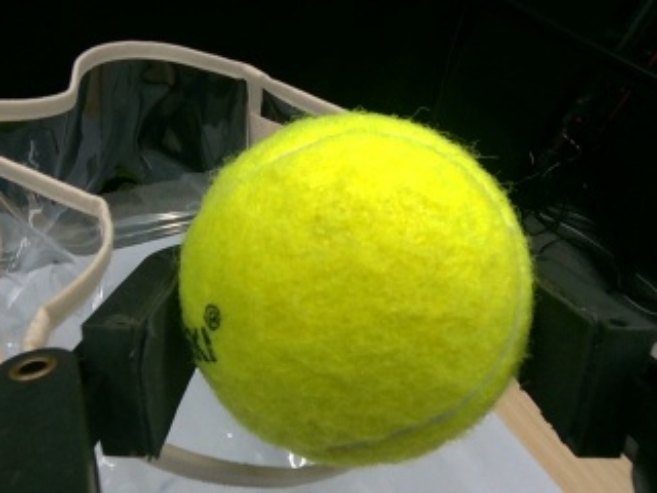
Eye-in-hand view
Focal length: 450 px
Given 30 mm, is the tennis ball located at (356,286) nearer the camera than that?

No.

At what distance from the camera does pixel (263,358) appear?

Around 68 mm.

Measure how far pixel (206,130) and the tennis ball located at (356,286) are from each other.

Around 307 mm.

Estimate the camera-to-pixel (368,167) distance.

Around 67 mm.

